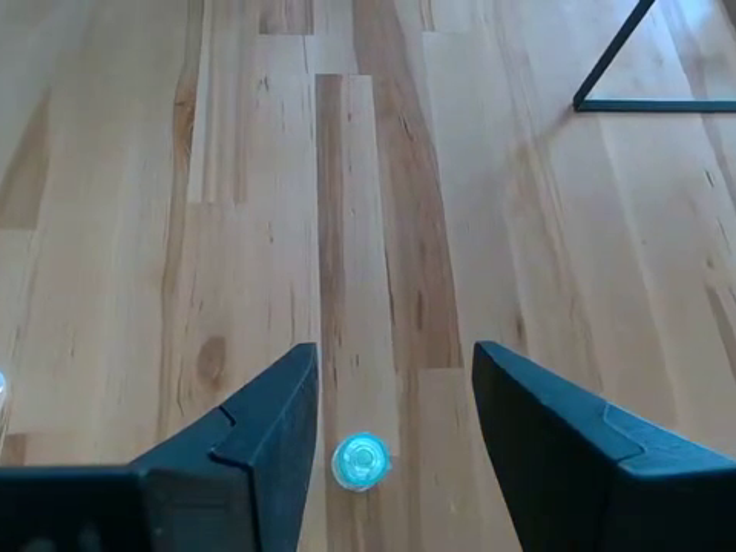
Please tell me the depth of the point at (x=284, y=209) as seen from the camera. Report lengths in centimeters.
~34.0 cm

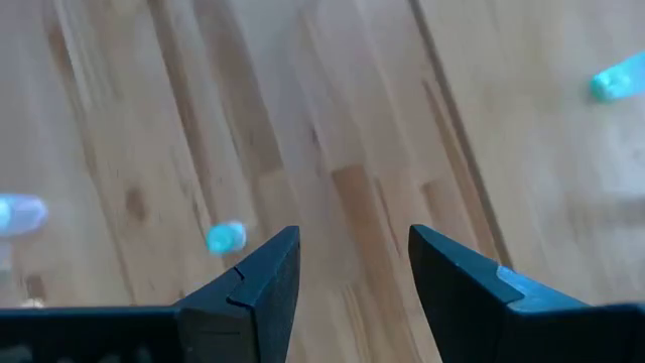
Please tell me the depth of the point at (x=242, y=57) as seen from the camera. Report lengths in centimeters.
~35.7 cm

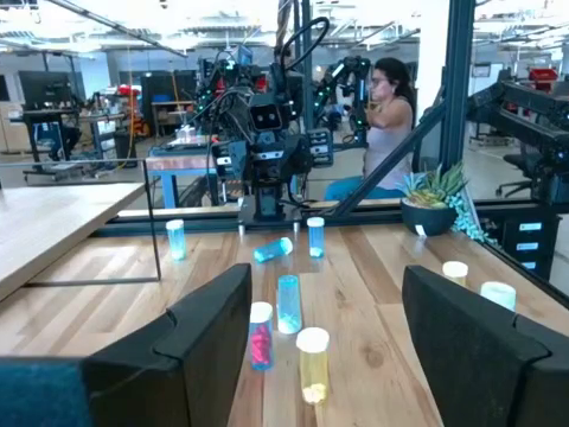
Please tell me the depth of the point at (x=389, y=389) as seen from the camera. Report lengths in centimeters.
~33.4 cm

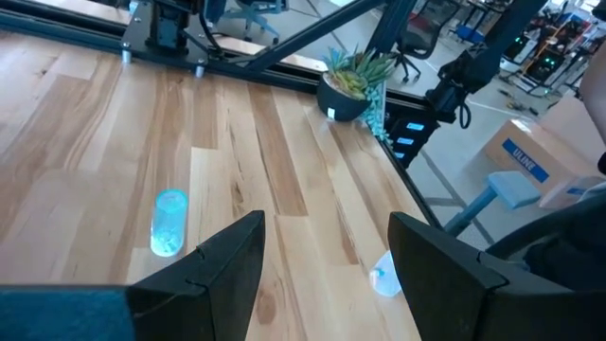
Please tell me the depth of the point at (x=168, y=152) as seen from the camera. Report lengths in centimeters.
~35.2 cm

